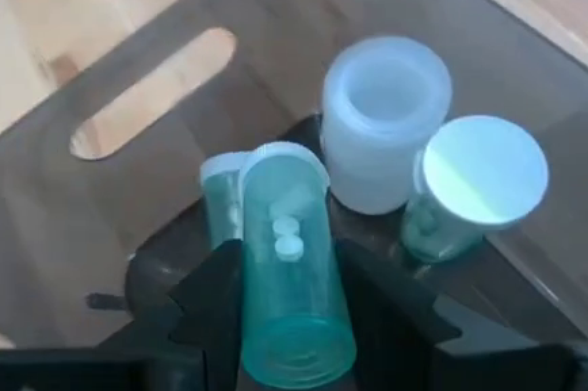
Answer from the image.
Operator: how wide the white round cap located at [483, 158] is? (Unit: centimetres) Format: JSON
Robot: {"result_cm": 2.8}
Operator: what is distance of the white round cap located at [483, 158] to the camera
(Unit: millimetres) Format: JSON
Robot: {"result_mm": 108}
